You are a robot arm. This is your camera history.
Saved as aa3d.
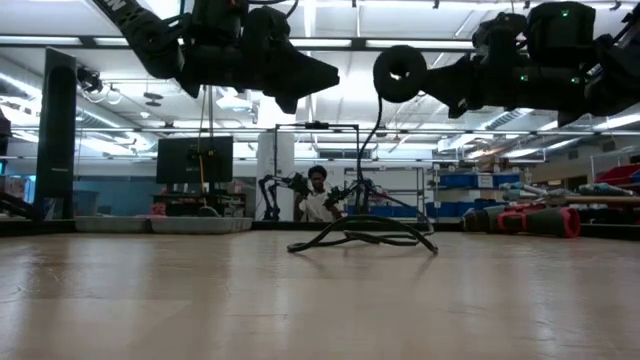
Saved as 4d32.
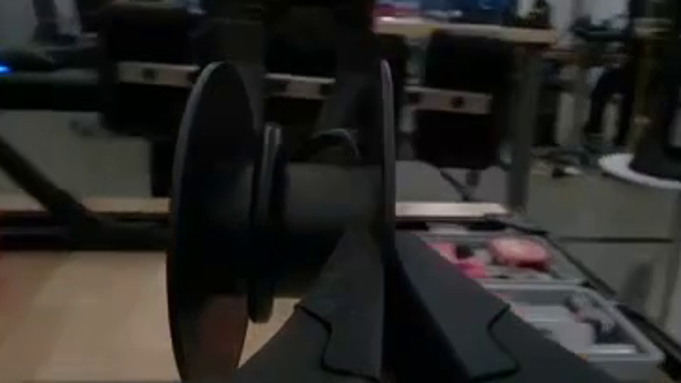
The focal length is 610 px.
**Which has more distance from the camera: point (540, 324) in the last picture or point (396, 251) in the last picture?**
Point (540, 324) in the last picture.

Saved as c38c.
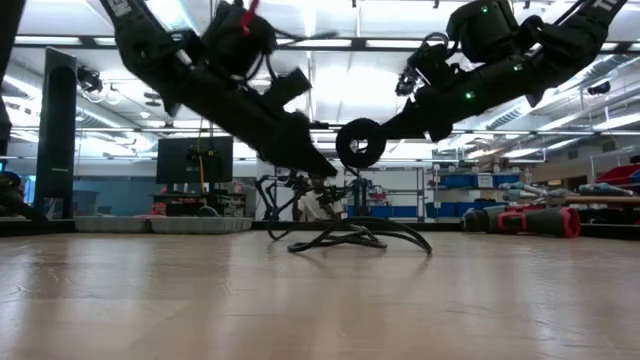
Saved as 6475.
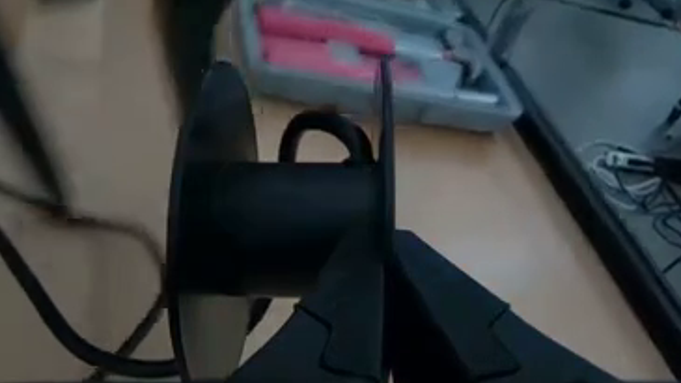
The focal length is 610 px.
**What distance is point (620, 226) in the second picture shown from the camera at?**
121.6 inches.

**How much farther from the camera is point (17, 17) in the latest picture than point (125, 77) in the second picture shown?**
2.7 inches.

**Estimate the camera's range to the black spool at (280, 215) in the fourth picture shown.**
4.7 inches.

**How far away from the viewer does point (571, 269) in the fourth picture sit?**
14.4 inches.

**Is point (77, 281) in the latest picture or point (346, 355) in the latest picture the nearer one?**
Point (346, 355) in the latest picture.

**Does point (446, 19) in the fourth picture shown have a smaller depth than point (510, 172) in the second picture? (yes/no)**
Yes.

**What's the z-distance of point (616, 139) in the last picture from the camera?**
90.1 inches.

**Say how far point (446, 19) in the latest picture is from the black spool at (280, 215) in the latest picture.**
16.4 inches.

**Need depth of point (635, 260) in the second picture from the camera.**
107.0 inches.

